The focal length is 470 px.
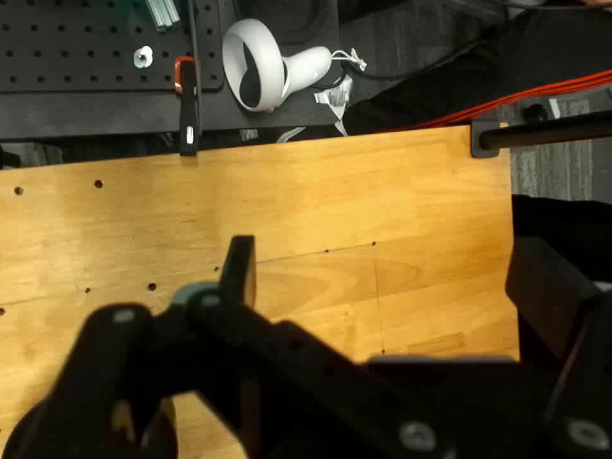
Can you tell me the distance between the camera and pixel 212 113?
0.631 metres

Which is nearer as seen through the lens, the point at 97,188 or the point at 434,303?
the point at 97,188

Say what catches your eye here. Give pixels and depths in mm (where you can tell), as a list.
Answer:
- pegboard (57, 51): 556 mm
- black pole (598, 128)
- white controller (276, 71): 586 mm

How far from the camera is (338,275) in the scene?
640 millimetres

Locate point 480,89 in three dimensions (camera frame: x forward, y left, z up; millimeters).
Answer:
(895, -332, 266)

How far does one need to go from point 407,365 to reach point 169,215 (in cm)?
51.8

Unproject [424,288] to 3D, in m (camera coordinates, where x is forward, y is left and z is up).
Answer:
(0.678, -0.171, -0.085)

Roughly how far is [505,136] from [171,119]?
449 millimetres

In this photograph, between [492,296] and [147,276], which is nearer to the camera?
[147,276]

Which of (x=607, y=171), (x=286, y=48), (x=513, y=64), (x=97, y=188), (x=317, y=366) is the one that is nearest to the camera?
(x=317, y=366)

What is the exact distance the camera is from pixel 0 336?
0.527 meters

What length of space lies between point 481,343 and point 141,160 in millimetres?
548

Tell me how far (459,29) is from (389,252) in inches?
47.47

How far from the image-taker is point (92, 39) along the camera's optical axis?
56.7 cm

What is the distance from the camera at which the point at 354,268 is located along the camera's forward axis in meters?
0.647

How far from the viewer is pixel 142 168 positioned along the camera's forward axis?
0.565 metres

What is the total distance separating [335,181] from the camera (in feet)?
2.087

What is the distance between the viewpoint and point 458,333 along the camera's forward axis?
2.283 ft
